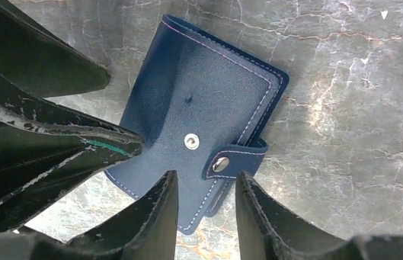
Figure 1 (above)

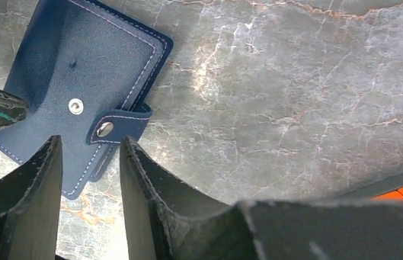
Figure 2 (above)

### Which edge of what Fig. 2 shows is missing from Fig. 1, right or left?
Right.

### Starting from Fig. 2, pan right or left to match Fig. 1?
Left.

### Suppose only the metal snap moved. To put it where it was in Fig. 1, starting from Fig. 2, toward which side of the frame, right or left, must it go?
Right.

